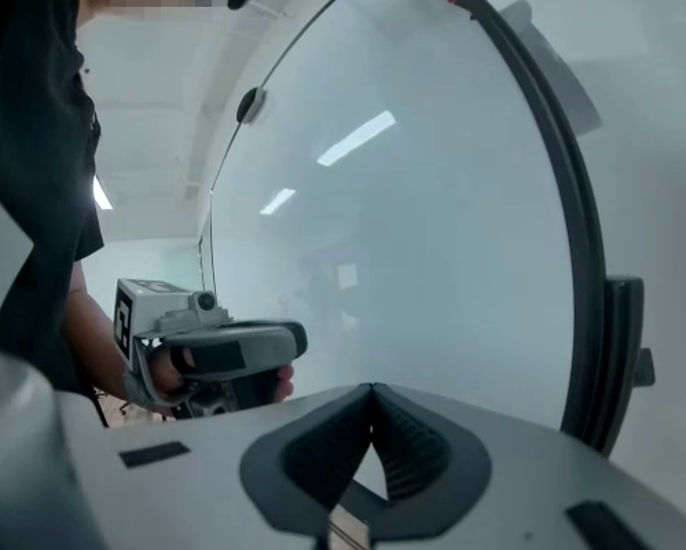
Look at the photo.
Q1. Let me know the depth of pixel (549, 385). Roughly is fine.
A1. I'd estimate 90 millimeters.

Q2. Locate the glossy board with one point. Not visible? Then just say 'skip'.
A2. (410, 208)

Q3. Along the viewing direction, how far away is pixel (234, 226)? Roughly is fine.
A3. Around 622 millimeters.

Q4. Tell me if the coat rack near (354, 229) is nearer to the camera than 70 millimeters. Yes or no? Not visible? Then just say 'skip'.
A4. skip

